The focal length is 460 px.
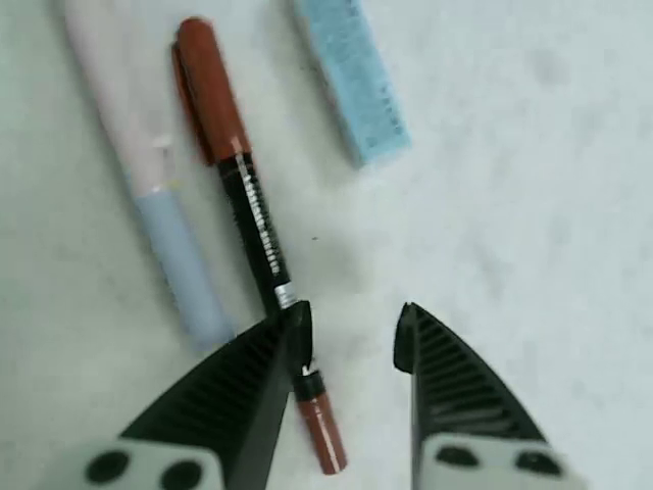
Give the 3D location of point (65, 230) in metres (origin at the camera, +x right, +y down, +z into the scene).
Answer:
(-0.087, -0.005, 0.149)

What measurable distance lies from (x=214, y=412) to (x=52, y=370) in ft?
0.32

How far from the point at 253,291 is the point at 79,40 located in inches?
3.75

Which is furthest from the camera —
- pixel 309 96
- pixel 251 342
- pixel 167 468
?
pixel 309 96

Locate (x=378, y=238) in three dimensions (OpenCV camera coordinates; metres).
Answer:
(0.014, -0.002, 0.156)

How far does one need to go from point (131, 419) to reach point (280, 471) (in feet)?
0.18

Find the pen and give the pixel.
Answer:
[250,214]

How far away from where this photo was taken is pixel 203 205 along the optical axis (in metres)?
0.15

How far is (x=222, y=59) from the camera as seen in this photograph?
0.467 feet

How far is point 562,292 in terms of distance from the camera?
0.16 meters

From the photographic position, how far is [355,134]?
5.57 inches

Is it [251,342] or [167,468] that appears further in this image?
[251,342]

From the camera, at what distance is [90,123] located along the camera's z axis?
0.480 feet

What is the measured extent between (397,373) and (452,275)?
0.129ft

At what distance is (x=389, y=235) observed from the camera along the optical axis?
0.16m

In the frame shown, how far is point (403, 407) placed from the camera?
164 mm

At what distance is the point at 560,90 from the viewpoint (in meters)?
0.16
